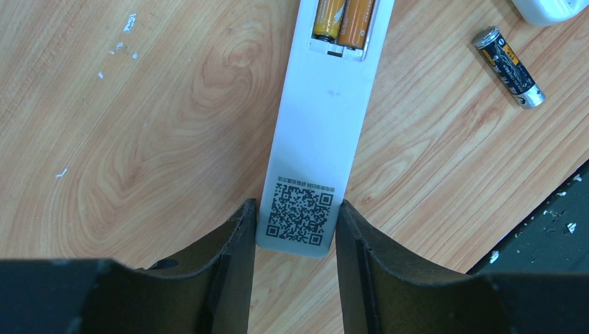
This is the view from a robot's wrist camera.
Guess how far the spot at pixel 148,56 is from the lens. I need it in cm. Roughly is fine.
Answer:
Approx. 13 cm
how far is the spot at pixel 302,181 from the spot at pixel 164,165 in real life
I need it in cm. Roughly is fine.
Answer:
Approx. 7 cm
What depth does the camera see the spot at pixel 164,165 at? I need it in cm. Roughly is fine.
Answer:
Approx. 15 cm
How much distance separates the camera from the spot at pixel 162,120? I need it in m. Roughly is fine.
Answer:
Approx. 0.14 m
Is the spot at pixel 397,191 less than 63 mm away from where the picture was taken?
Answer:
No
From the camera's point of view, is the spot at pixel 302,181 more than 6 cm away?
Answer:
Yes
